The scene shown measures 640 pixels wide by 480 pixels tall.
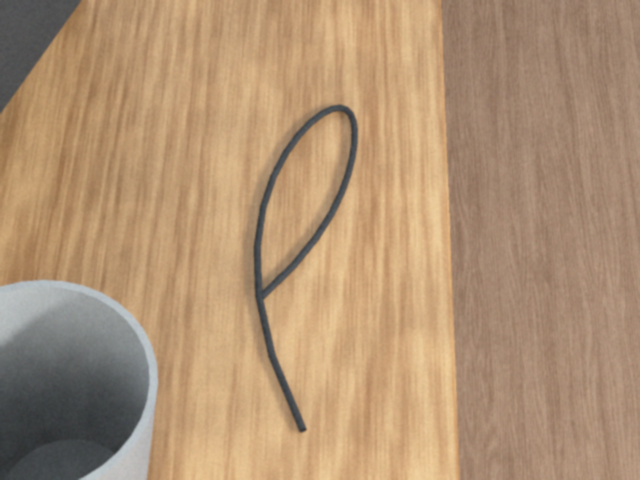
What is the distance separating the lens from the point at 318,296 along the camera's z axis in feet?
2.108

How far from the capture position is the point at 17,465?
0.585m

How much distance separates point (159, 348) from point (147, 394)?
11.8 cm

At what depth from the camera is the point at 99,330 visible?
53.1 centimetres

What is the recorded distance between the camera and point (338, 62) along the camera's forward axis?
72.8cm

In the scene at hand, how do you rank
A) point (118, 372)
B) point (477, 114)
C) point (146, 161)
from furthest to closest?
point (477, 114) → point (146, 161) → point (118, 372)

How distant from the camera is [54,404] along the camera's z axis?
1.880 feet

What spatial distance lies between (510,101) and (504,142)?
0.067 meters

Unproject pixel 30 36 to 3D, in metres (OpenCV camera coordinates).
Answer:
(-0.149, -0.105, 0.706)

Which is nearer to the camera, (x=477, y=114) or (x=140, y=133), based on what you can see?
(x=140, y=133)

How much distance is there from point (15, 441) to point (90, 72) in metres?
0.225

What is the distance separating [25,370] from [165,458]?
78 mm

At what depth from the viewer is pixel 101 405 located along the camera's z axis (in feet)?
1.864

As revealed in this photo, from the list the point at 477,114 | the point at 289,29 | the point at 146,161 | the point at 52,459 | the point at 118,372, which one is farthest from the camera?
the point at 477,114

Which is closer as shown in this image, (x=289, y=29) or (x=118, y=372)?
(x=118, y=372)

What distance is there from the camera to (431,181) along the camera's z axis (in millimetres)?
683

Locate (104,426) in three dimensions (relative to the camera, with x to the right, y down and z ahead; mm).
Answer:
(-91, 79, 579)

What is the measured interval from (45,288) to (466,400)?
3.212 feet

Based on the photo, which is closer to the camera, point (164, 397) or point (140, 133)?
point (164, 397)

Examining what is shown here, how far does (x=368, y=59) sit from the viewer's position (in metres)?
0.730

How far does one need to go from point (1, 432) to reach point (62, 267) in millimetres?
106

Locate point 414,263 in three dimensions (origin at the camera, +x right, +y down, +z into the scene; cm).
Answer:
(4.5, 1.1, 65.5)

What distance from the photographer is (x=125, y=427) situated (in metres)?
0.565
